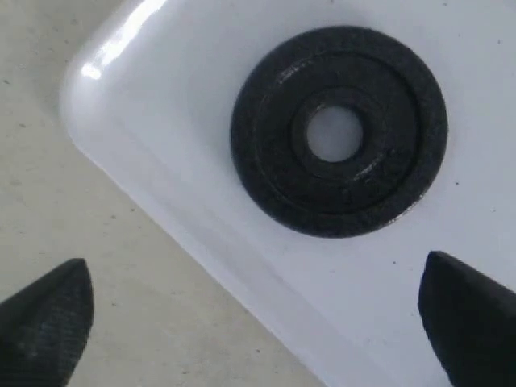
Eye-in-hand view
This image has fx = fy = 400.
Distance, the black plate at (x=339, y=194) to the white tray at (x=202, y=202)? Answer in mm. Roughly 64 mm.
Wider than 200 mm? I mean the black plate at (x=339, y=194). No.
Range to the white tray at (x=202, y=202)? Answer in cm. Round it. Roughly 19 cm.
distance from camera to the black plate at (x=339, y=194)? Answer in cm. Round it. Roughly 17 cm.
